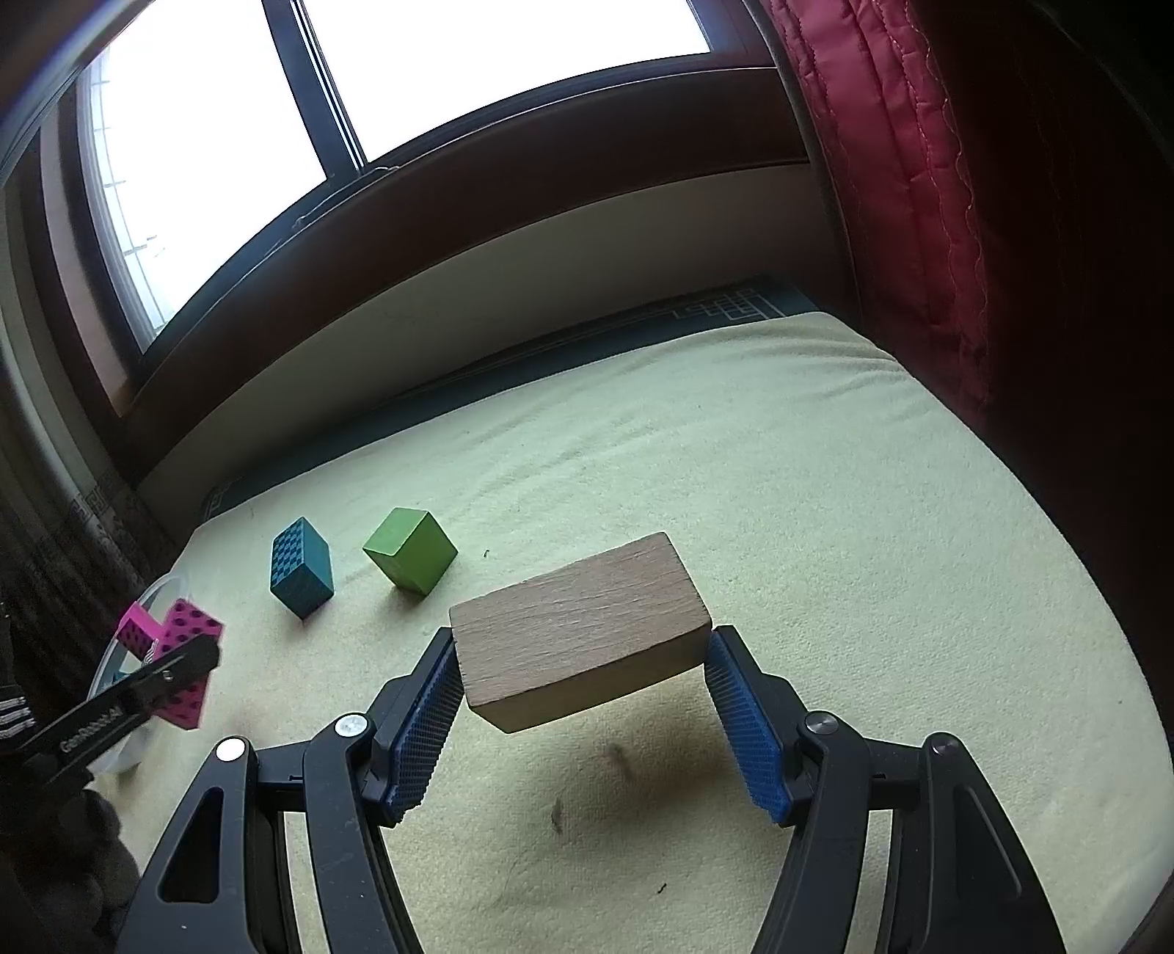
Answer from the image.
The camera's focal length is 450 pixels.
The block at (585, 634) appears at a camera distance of 10cm.
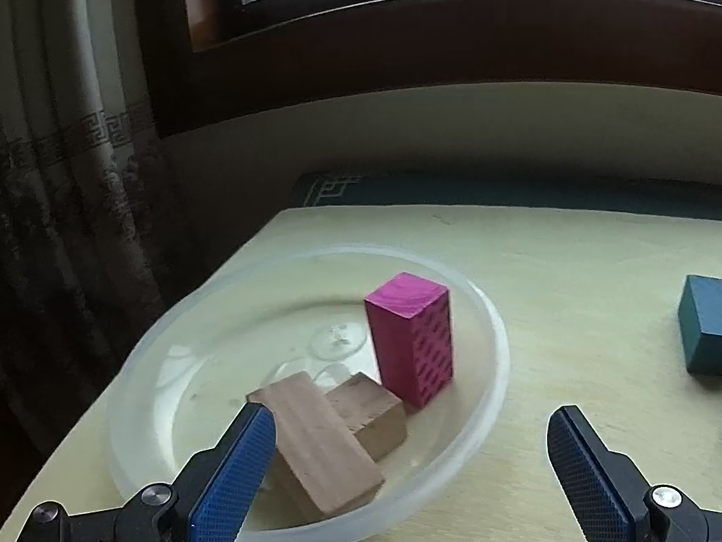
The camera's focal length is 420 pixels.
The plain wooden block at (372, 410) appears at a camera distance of 18cm.
